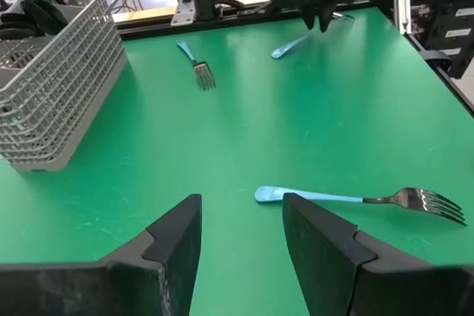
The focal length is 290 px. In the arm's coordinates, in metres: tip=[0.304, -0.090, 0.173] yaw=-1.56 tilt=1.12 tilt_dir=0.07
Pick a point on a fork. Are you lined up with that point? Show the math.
Fork: pixel (356, 197)
Where the gripper would land if it went straight down: below the image
Gap right in the image ≈ 0.113 m
Gap up in the image ≈ 0.116 m
Image right, in the arm's axes = (cos(yaw), sin(yaw)) = (cos(-1.56), sin(-1.56)) = (0.011, -1.000)
Image up, in the arm's axes = (-sin(yaw), cos(yaw)) = (1.000, 0.011)
Move = gap right · image right + gap up · image up = 0.113 · (0.011, -1.000) + 0.116 · (1.000, 0.011) = (0.117, -0.112) m
Target = tip + move = (0.304, -0.090) + (0.117, -0.112) = (0.421, -0.202) m
Length of the move = √(0.117² + (-0.112)²) = 0.162 m
Lined up (within 0.02 m)? 0.162 ≥ 0.02, so no
